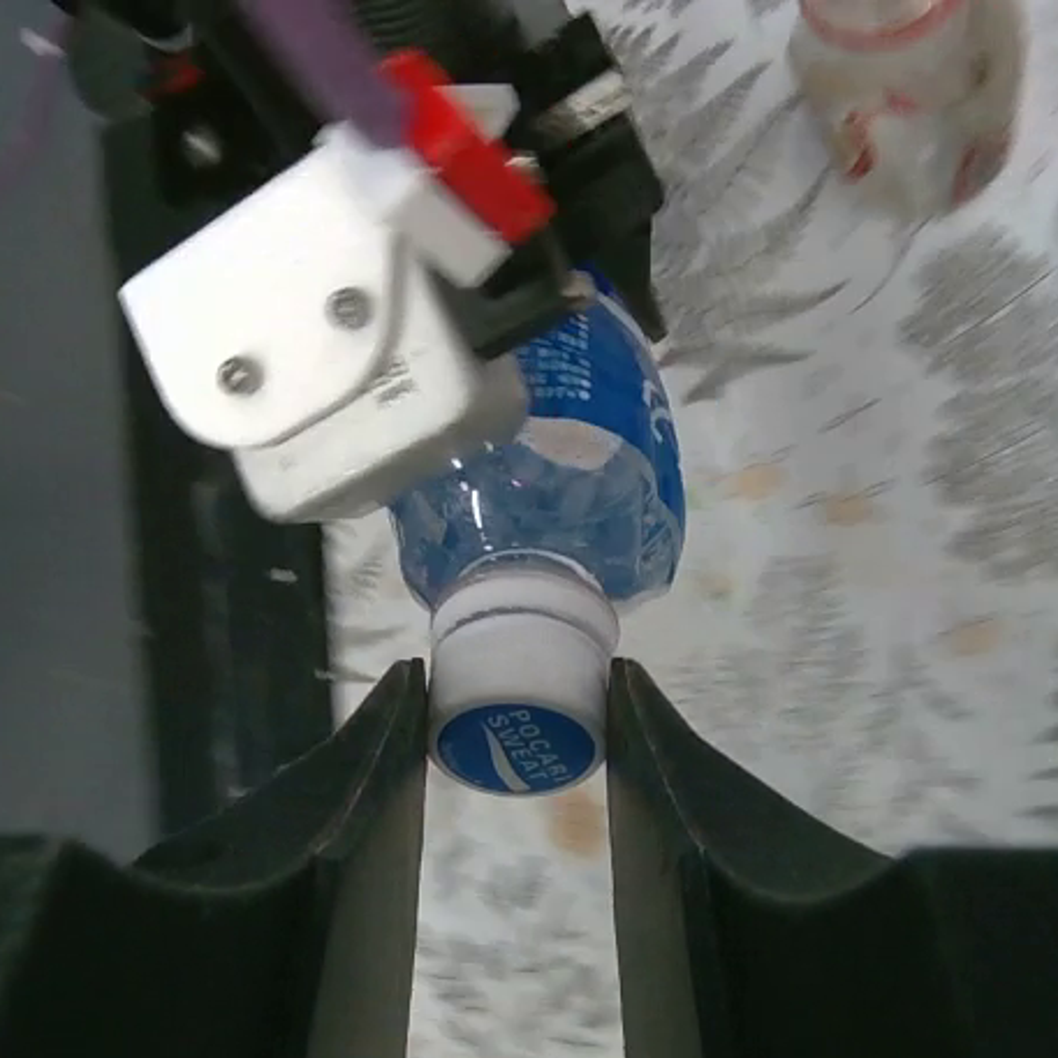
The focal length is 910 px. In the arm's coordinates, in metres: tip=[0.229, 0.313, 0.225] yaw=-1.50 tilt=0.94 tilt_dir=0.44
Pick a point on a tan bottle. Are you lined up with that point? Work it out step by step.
Tan bottle: at (908, 82)
Going straight down, the gripper lands at: (522, 682)
Offset right in the image ~ 0.050 m
Offset up in the image ~ 0.142 m
Image right, in the arm's axes = (cos(yaw), sin(yaw)) = (cos(-1.50), sin(-1.50)) = (0.071, -0.997)
Image up, in the arm's axes = (-sin(yaw), cos(yaw)) = (0.997, 0.071)
Move = offset right * image right + offset up * image up = 0.050 * (0.071, -0.997) + 0.142 * (0.997, 0.071) = (0.145, -0.040) m
Target = tip + move = (0.229, 0.313) + (0.145, -0.040) = (0.374, 0.273) m
Length of the move = sqrt(0.145**2 + (-0.040)**2) = 0.150 m
Lined up (within 0.02 m)? 0.150 >= 0.02, so no
